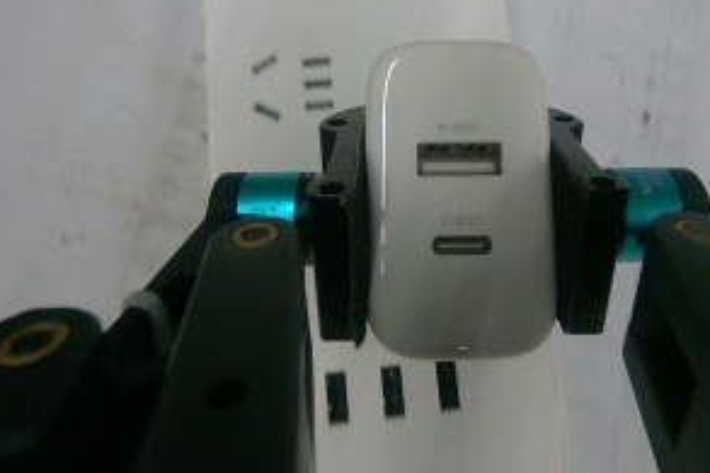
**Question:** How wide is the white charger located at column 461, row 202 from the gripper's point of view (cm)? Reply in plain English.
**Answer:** Around 3.3 cm, I'd say.

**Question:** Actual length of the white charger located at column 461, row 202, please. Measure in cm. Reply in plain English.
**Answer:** My estimate is 5.9 cm.

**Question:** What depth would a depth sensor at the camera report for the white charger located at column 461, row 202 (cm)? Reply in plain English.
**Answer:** It's 9.6 cm away.

